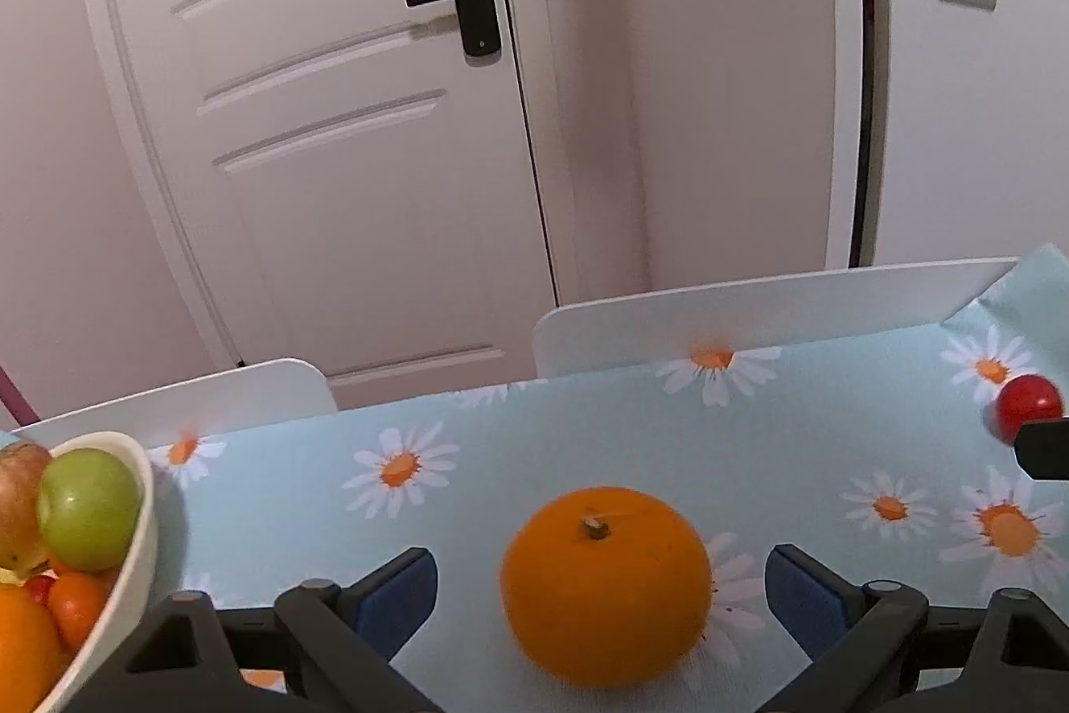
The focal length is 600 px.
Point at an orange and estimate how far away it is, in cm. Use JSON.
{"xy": [606, 579], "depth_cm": 15.0}
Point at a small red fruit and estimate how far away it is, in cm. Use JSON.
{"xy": [1031, 397], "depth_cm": 21.2}
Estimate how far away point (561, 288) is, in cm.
122.9
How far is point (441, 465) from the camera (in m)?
0.25
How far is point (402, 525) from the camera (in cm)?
22.9
